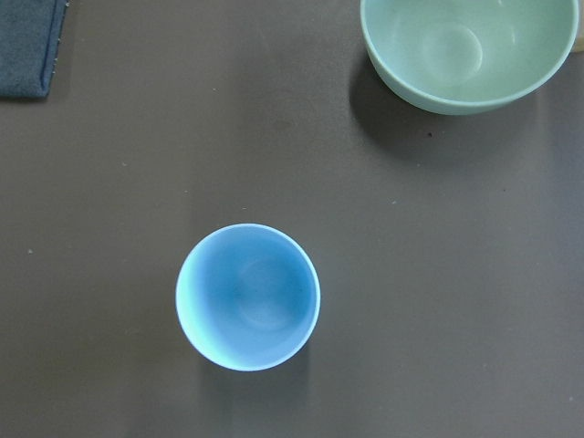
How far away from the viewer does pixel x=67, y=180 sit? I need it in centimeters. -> That's 33.2 cm.
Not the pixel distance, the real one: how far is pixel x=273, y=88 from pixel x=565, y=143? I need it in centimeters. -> Roughly 21.9 cm in a straight line.
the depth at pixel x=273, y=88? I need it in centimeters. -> 33.0 cm.
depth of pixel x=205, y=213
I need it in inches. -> Estimated at 12.5 in.
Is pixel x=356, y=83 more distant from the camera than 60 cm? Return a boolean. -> false
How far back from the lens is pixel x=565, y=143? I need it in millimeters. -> Estimated at 303 mm.
